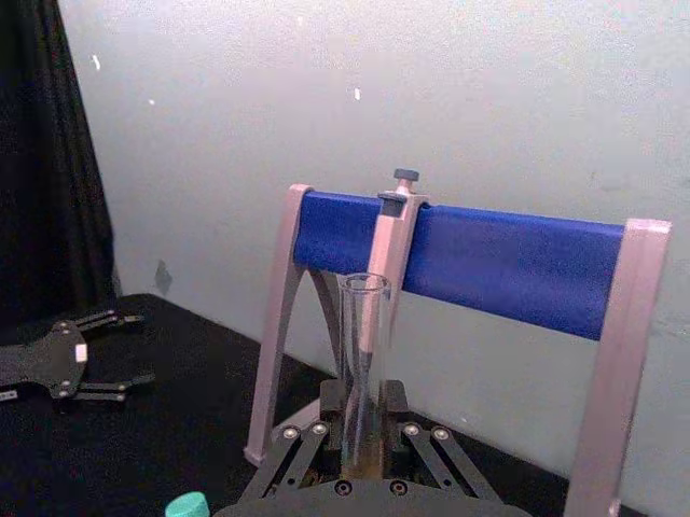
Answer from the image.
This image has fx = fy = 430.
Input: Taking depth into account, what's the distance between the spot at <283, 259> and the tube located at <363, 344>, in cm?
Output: I'd say 27.5 centimeters.
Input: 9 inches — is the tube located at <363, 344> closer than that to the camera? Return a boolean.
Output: True
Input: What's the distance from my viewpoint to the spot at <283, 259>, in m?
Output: It's 0.399 meters away.
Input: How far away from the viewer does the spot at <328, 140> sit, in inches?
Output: Its depth is about 19.7 inches.
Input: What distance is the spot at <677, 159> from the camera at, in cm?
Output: It's about 30.1 centimeters away.
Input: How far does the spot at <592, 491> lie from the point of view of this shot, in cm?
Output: The spot at <592, 491> sits about 24.3 centimeters away.
